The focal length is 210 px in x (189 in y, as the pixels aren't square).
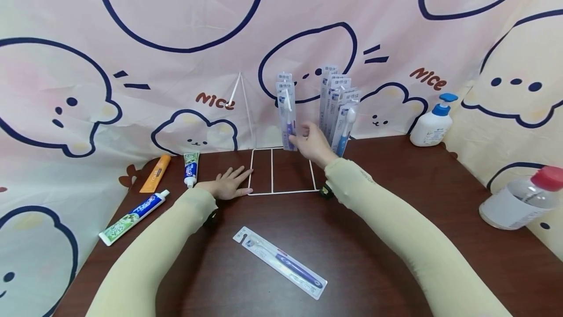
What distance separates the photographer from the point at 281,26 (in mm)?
454

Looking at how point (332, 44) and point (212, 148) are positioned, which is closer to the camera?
point (332, 44)

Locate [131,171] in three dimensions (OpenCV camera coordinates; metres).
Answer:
(-0.475, 0.043, 0.643)

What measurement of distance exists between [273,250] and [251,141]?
397mm

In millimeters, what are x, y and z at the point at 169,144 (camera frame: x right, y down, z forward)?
(-369, -50, 661)

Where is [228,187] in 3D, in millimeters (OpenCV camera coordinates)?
(-148, 81, 537)

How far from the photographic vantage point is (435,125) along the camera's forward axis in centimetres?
62.9

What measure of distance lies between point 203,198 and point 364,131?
1.890 ft

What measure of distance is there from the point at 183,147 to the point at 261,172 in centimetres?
27.6

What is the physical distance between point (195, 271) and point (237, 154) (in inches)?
15.62

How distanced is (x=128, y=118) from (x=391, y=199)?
2.162ft

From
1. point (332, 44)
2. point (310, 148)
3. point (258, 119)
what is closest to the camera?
point (310, 148)

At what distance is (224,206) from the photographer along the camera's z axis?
1.853ft

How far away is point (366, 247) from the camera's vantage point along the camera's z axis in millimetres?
468

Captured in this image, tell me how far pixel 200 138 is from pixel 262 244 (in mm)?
412

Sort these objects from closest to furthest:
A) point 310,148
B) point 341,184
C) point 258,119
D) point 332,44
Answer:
point 341,184, point 310,148, point 332,44, point 258,119

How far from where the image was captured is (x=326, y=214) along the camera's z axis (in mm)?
534

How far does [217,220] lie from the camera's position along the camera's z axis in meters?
0.534

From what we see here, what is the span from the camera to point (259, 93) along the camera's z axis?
59.2cm

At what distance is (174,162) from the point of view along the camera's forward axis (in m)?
0.703

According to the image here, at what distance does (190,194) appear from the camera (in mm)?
445

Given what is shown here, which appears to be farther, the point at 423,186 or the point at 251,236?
the point at 423,186
